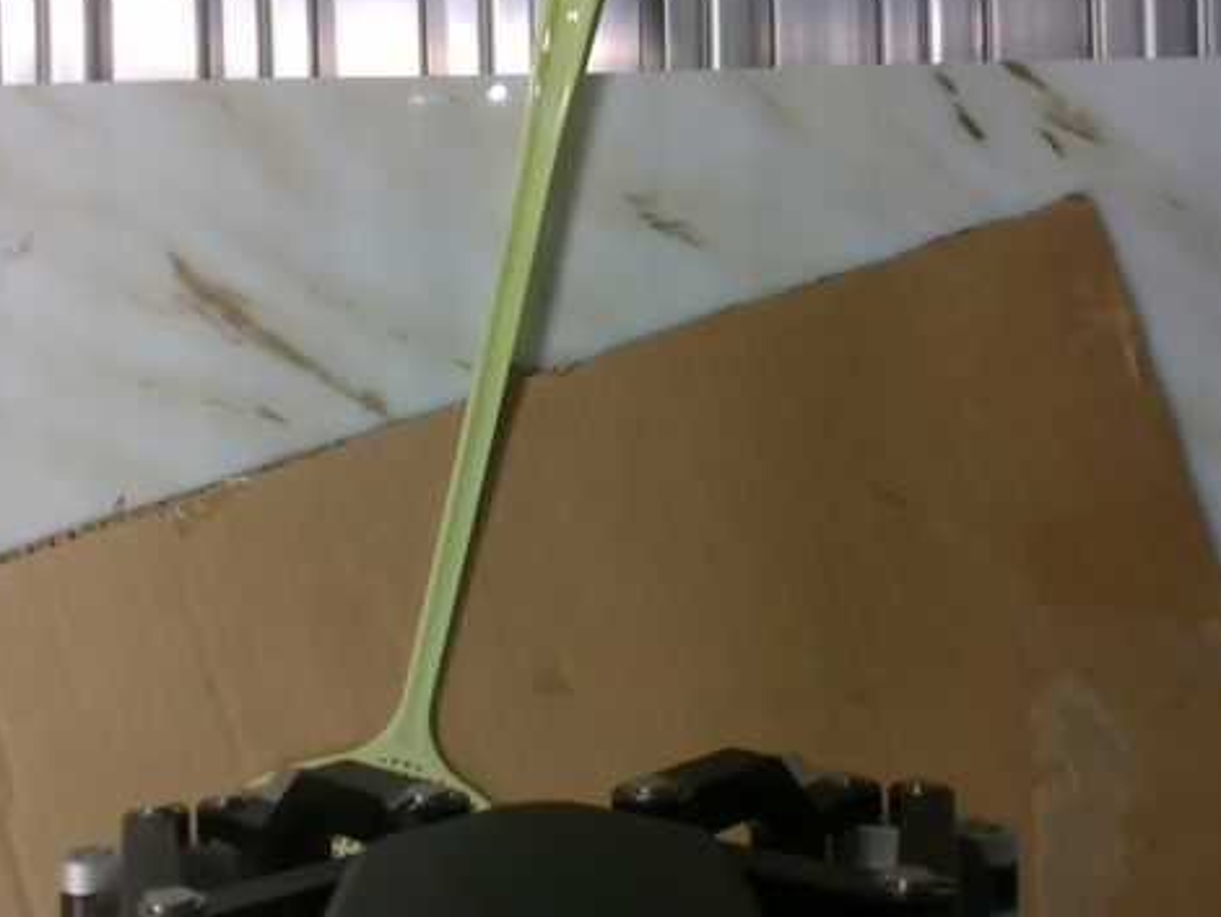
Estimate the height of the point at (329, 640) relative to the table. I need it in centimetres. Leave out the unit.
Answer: 0.0
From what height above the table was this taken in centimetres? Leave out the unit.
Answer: 42.1
